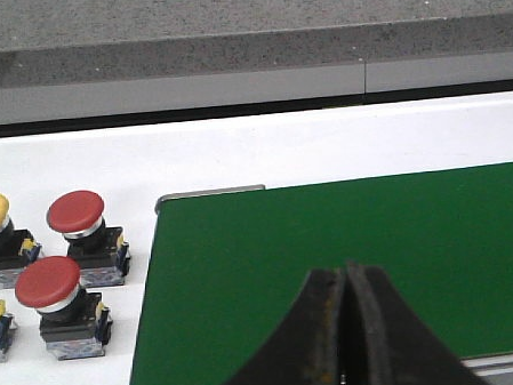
The red mushroom-cap button seen at (74,211): how wide? Round it.
-> 4 centimeters
How far away does the red mushroom-cap button seen at (74,211) sit from the point where this was shot?
A) 21 centimeters
B) 39 centimeters
C) 75 centimeters
-> B
